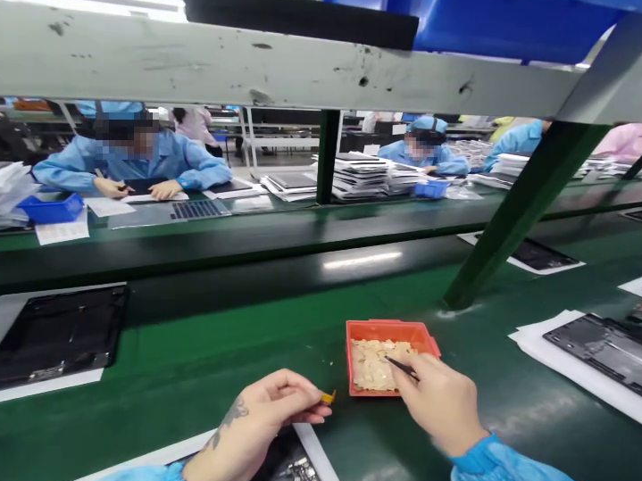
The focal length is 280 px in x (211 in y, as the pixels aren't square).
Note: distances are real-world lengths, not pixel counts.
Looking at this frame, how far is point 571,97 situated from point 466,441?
1.562ft

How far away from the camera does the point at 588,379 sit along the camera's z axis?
37.9 cm

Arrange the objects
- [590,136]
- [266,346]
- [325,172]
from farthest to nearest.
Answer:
[325,172] > [266,346] > [590,136]

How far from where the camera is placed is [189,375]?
382mm

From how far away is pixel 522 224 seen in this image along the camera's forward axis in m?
0.401

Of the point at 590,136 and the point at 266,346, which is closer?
the point at 590,136

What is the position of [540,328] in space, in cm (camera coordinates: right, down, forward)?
(40.2, 21.2, 48.7)

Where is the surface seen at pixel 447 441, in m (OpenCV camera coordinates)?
(0.119, 0.249, 0.232)

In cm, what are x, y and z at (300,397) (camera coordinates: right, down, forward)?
(-1.9, 19.0, 23.6)

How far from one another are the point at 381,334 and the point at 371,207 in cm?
90.5

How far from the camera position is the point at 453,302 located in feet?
1.708

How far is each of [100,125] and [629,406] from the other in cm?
154.0

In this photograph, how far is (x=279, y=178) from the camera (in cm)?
124.8

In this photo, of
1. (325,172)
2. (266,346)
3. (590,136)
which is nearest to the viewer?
(590,136)

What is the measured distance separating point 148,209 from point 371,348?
37.42 inches

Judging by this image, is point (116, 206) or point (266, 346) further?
point (116, 206)

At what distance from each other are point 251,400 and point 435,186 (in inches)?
49.83

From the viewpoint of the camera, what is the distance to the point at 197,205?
3.454ft

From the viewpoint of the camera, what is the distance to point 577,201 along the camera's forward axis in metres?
1.911

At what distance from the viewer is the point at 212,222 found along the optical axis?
95.6 cm

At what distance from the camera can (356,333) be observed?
428 millimetres

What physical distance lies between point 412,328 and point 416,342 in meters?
0.042
